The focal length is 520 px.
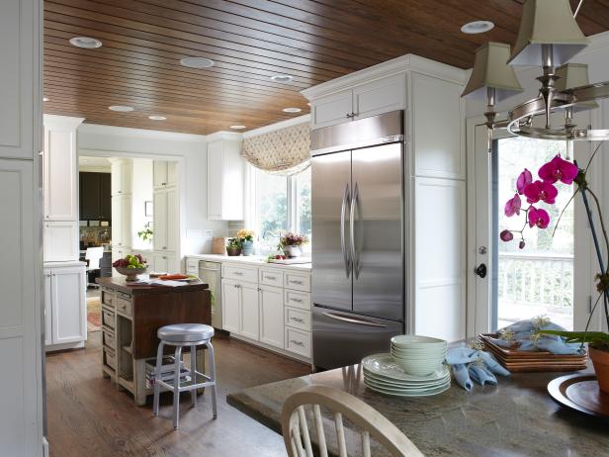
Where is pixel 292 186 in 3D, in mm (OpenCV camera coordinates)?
(-140, -476, 5930)

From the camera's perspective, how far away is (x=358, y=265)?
386 centimetres

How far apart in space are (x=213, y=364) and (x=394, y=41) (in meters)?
2.40

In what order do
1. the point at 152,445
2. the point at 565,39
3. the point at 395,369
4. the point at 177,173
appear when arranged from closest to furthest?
the point at 565,39 → the point at 395,369 → the point at 152,445 → the point at 177,173

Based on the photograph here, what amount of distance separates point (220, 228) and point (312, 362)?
286cm

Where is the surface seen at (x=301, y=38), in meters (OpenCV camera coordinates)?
(-0.02, -1.14, 3.13)

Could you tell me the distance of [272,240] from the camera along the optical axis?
20.5ft

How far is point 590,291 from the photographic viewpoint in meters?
3.13

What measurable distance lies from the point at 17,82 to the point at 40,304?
2.99 feet

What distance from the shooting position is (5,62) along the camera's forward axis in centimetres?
210

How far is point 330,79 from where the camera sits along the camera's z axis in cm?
405

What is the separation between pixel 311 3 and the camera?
2.64 m

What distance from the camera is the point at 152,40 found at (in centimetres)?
317

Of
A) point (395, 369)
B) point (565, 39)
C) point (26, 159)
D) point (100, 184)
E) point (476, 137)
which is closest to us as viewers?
point (565, 39)

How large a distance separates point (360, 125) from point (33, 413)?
2.76m

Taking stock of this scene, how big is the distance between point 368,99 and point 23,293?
2.64 metres

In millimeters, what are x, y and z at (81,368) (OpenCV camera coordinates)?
(-1979, 1242, 4645)

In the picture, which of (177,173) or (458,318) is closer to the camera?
(458,318)

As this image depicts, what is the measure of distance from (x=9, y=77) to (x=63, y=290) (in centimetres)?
352

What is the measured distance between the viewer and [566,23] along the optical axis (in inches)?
45.9

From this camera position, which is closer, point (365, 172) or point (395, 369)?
point (395, 369)

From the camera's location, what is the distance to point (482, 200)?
378 centimetres

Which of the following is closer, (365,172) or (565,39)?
(565,39)
